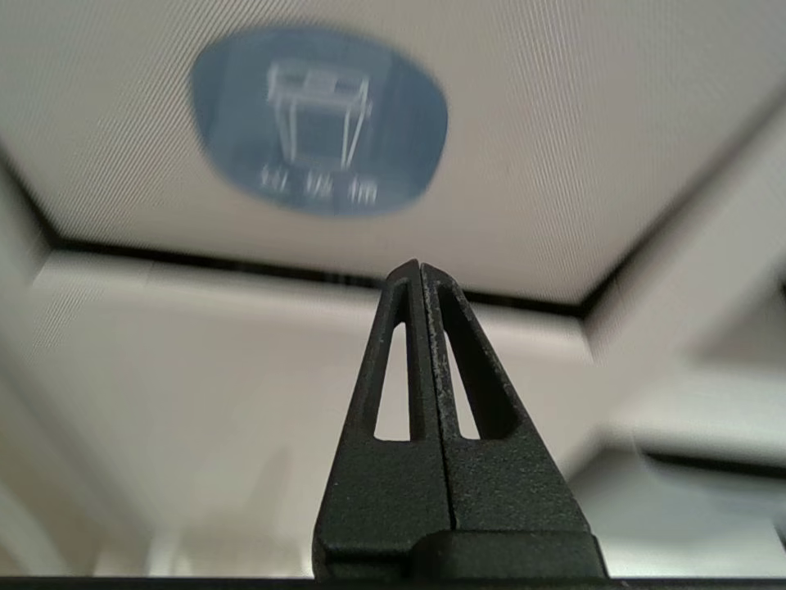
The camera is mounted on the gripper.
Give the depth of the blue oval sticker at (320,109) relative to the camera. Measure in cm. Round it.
20 cm
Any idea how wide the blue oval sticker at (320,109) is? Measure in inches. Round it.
4 in
